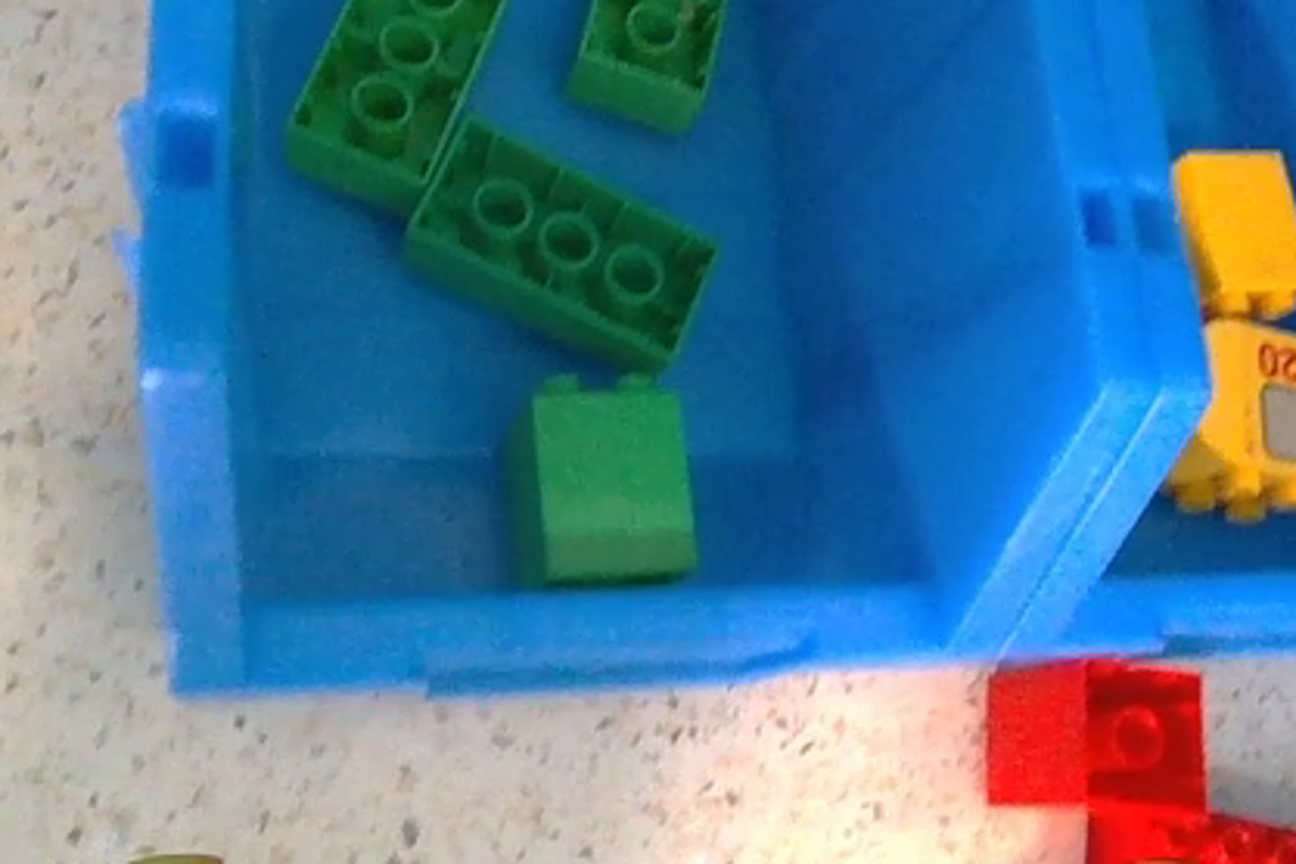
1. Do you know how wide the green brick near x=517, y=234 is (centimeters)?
3.4 cm
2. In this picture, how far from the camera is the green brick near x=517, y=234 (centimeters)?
26.3 cm
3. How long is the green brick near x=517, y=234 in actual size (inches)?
2.5 in
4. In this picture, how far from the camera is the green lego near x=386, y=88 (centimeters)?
26.3 cm
